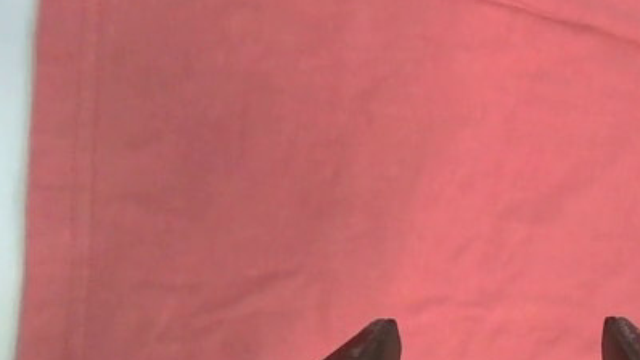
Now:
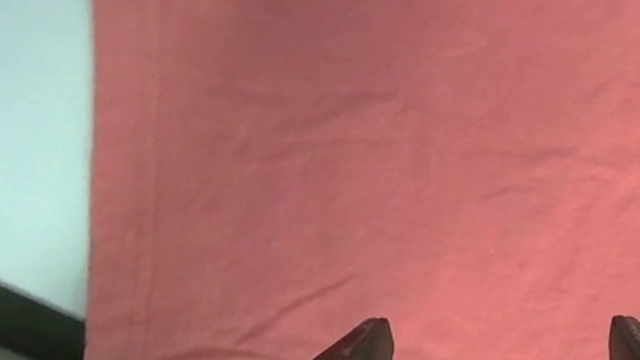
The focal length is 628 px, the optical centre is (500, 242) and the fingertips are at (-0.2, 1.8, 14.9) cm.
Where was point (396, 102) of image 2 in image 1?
[300, 277]
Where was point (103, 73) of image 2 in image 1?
[33, 283]
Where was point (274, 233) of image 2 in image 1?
out of view
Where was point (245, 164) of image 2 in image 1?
[167, 347]
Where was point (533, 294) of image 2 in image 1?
out of view
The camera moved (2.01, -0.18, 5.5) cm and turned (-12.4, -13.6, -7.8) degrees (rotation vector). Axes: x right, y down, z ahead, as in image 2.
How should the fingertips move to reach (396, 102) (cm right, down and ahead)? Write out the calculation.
In image 1: (300, 277)
Lens distortion: small
With the camera's turn undone = (300, 277) rotated by (12.4, 13.6, 7.8) degrees = (460, 125)
Disparity in x = 460 − 396 = 64 px
Pixels from centre = 460 − 500 = -40 px
Depth = (focal length × move right − pixels from centre × move ahead) / disparity = (628 × 2.01 − (-40) × 5.5) / 64 = (1262.28 − (-220)) / 64 = 1482.28 / 64 = 23.2 cm
Right of the camera = (x − centre x) × depth / focal length = (396 − 500) × 23.2 / 628 = -3.8 cm
Down from the camera = (y − centre y) × depth / focal length = (102 − 242) × 23.2 / 628 = -5.2 cm
From the fingertips = (right, down, depth) − fingertips = (-3.8, -5.2, 23.2) − (-0.2, 1.8, 14.9) = (-3.6, -7.0, 8.3) cm
If I closed now, would that point be between the fingertips? no
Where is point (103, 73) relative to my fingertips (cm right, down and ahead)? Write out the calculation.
In image 1: (33, 283)
Lens distortion: small
With the camera's turn undone = (33, 283) rotated by (12.4, 13.6, 7.8) degrees = (235, 102)
Disparity in x = 235 − 103 = 132 px
Pixels from centre = 235 − 500 = -265 px
Depth = (focal length × move right − pixels from centre × move ahead) / disparity = (628 × 2.01 − (-265) × 5.5) / 132 = (1262.28 − (-1457.5)) / 132 = 2719.78 / 132 = 20.6 cm
Right of the camera = (x − centre x) × depth / focal length = (103 − 500) × 20.6 / 628 = -13.0 cm
Down from the camera = (y − centre y) × depth / focal length = (73 − 242) × 20.6 / 628 = -5.5 cm
From the fingertips = (right, down, depth) − fingertips = (-13.0, -5.5, 20.6) − (-0.2, 1.8, 14.9) = (-12.8, -7.3, 5.7) cm
If I closed now, would that point be between the fingertips? no
